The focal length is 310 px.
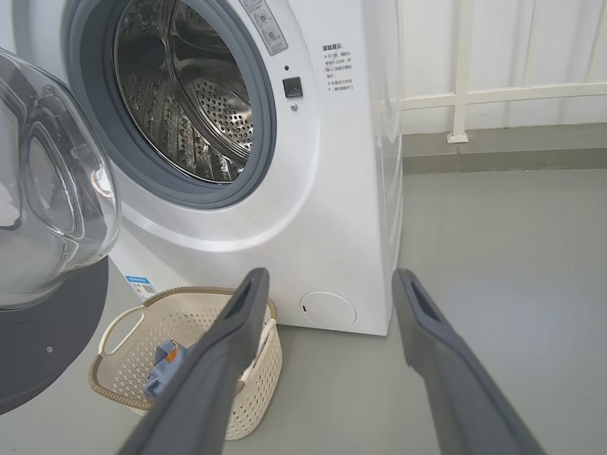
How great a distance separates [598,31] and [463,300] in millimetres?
863

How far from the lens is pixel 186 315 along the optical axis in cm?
64.2

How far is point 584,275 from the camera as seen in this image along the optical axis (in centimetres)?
59.7

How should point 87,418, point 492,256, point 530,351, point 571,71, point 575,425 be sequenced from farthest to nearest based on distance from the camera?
point 571,71
point 492,256
point 87,418
point 530,351
point 575,425

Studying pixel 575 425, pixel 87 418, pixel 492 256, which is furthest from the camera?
pixel 492 256

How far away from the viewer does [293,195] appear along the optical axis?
45.3 cm

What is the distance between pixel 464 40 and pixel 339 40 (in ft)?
2.568

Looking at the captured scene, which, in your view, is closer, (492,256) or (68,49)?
(68,49)

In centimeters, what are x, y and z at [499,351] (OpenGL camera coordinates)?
(32.8, -20.9, -51.3)

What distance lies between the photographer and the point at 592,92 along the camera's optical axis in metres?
0.852

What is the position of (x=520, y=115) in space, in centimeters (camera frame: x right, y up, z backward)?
(75.4, 39.3, -105.5)

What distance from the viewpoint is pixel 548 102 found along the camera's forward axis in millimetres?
1004

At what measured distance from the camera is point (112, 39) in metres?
0.476

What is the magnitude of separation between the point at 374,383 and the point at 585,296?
1.425ft

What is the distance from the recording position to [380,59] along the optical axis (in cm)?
37.5

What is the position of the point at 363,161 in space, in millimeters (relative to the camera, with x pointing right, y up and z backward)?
(71, 79, -373)

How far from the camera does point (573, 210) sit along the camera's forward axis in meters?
0.772

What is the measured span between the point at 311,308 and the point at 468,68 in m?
0.847

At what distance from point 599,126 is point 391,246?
994mm

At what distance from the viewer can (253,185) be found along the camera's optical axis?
472mm

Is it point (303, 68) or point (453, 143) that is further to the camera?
point (453, 143)

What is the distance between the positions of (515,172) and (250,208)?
36.04 inches

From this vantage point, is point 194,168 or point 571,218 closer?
point 194,168
